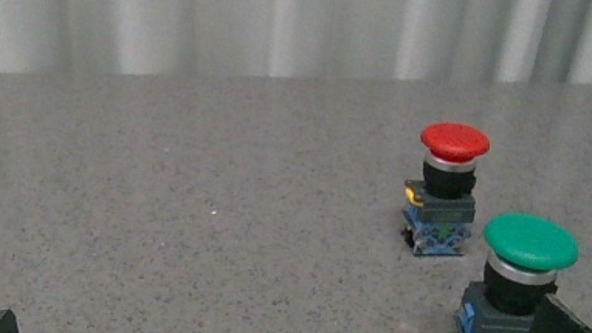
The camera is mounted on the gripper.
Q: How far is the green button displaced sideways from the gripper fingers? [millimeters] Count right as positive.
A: 131
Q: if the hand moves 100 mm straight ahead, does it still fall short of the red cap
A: Yes.
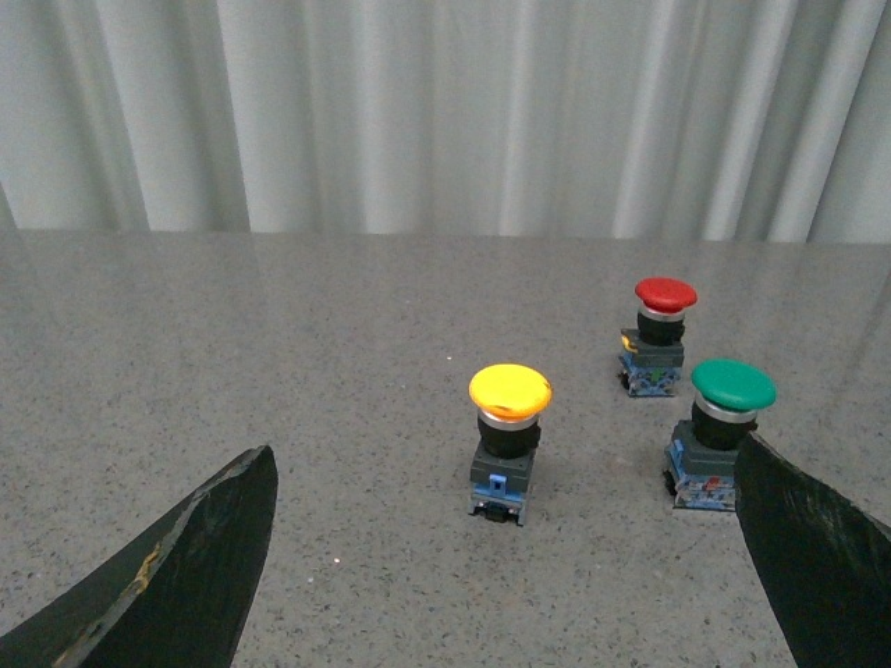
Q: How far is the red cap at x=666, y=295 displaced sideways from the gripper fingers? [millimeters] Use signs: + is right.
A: 133
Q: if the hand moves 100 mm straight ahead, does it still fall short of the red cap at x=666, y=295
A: Yes.
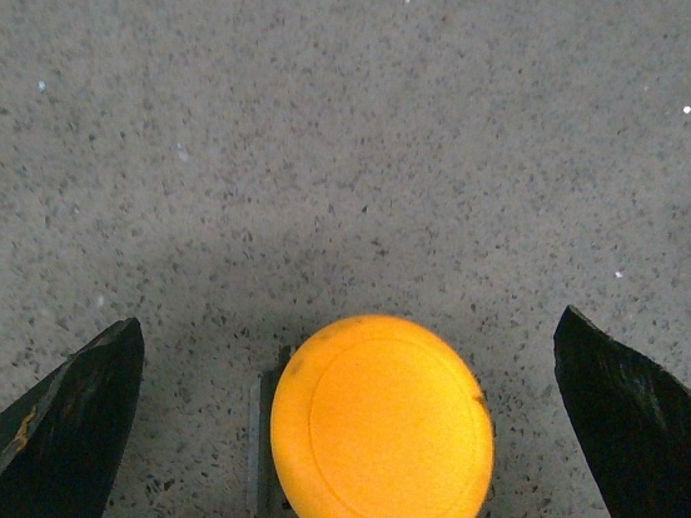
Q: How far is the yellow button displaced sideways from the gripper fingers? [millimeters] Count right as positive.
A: 5
